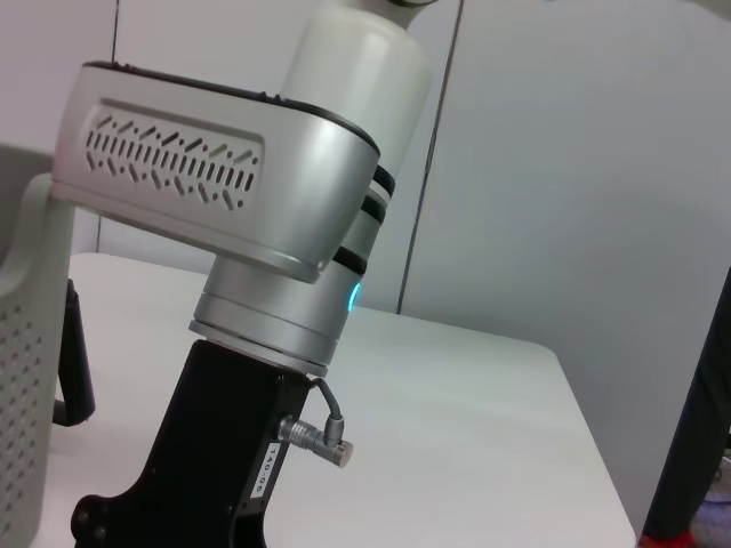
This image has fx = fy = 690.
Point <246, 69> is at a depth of 81.7 centimeters.
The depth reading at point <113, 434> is 46.0 centimeters.
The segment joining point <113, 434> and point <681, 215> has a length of 65.5 centimeters.
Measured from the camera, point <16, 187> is 34.3 centimeters away.
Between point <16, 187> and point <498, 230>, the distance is 59.0 centimeters.
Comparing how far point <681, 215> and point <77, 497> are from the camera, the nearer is point <77, 497>.
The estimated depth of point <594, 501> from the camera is 49.0 centimeters.
